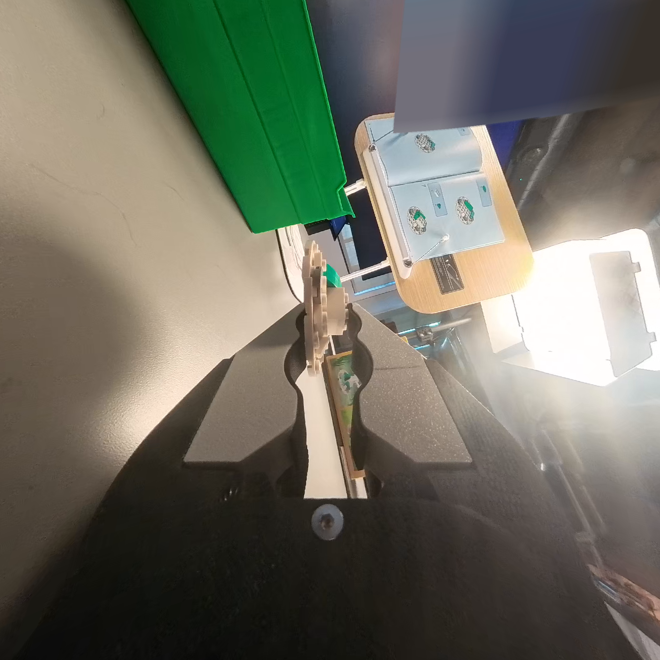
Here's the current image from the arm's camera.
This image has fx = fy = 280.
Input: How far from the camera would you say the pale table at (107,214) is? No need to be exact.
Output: about 110 millimeters
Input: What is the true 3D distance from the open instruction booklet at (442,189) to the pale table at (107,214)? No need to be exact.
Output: about 461 millimeters
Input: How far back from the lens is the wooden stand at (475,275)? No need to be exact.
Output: about 430 millimeters
